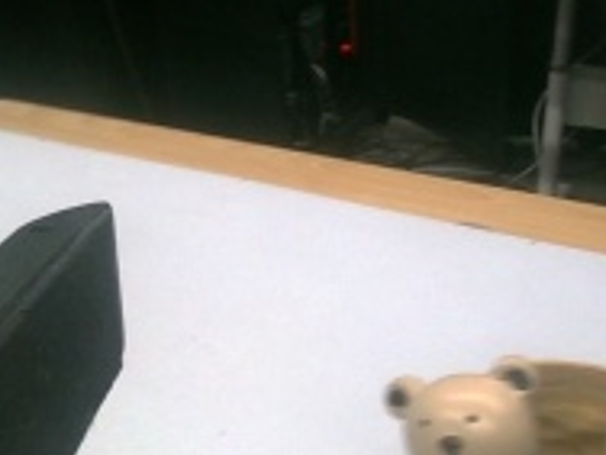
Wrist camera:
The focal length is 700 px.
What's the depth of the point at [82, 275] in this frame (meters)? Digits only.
0.081
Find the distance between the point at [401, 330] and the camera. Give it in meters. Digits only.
0.332
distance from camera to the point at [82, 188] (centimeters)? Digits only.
49.0
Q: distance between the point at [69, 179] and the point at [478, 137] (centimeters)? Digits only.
156.7
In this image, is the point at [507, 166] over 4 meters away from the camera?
No.
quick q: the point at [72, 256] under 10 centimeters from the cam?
Yes.
